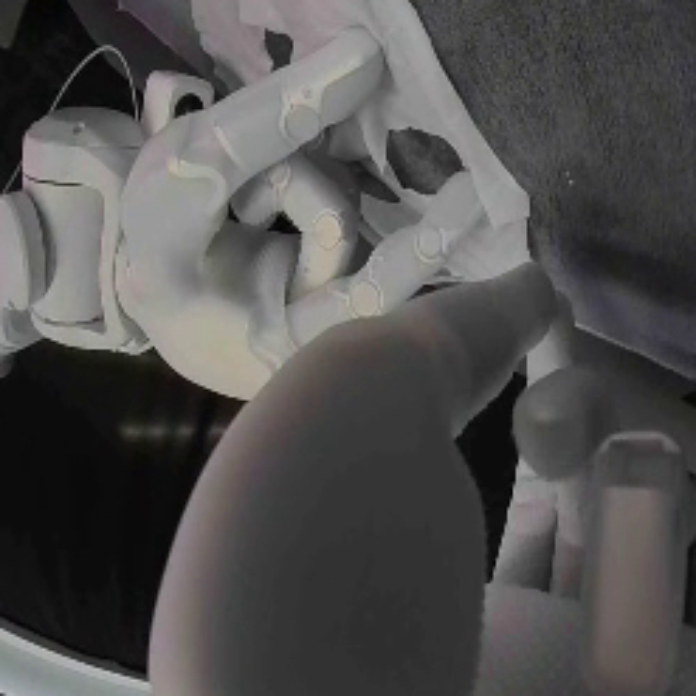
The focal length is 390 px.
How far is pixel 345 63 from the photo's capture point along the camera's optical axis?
0.11 meters

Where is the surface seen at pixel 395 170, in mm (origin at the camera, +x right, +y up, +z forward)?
(19, 66, 174)

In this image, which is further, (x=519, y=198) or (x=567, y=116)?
(x=519, y=198)

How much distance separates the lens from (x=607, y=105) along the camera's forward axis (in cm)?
6.6

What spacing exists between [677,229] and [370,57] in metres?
0.10

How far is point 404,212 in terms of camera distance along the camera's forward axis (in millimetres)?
214

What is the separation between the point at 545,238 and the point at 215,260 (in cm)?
14.0

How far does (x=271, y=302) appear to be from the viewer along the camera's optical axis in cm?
17.3

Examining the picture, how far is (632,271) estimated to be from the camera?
0.325ft

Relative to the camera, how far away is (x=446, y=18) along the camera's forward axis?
84mm

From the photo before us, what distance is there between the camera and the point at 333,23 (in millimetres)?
116

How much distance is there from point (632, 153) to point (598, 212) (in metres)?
0.03

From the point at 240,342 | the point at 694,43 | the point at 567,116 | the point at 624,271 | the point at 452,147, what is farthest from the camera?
the point at 240,342

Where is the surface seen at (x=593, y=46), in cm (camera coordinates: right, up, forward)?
(4.4, 5.1, 5.9)

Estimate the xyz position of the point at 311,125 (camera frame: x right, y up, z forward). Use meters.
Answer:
(-0.015, 0.060, 0.126)

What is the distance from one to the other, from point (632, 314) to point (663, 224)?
2.05 inches

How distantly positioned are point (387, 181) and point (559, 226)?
0.288ft

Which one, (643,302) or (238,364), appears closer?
(643,302)

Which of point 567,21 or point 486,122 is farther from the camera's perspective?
point 486,122

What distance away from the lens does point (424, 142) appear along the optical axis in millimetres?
141

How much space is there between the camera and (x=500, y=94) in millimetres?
91

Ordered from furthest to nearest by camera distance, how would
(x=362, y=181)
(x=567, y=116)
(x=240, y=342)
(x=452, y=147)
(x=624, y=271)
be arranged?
1. (x=362, y=181)
2. (x=240, y=342)
3. (x=452, y=147)
4. (x=624, y=271)
5. (x=567, y=116)

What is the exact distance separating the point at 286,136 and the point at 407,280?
64 millimetres
